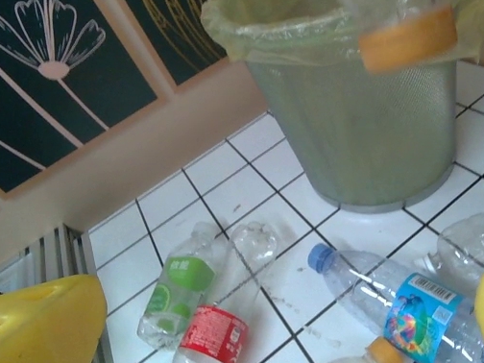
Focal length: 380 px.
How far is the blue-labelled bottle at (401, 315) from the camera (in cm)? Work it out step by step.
True span ≈ 6.5 cm
Edge pixels: (386, 338), (427, 277)
Span in the image = sqrt((427 - 386)^2 + (338 - 277)^2) = 73 px
Distance = focal length * true span / span in the image = 380 * 6.5 / 73 = 33.8 cm
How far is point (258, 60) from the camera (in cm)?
35.2
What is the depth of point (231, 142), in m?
0.725
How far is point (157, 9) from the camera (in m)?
0.656
